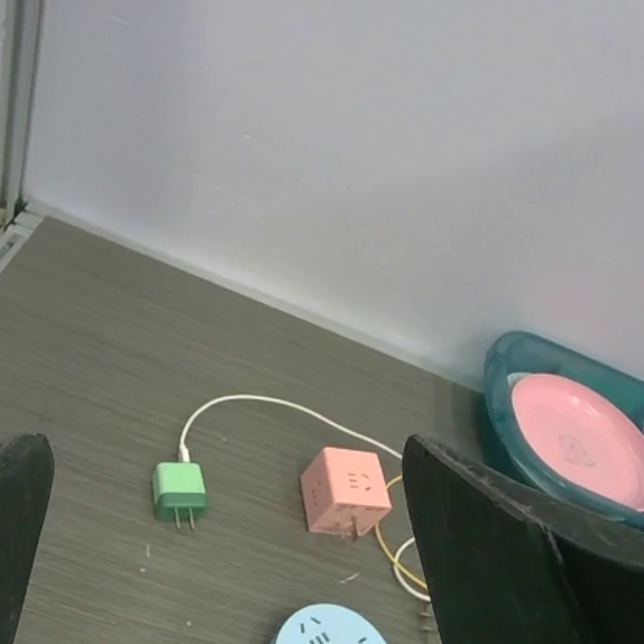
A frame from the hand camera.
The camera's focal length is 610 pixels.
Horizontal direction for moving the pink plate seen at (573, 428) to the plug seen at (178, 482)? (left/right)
left

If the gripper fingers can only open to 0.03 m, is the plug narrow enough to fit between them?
nope

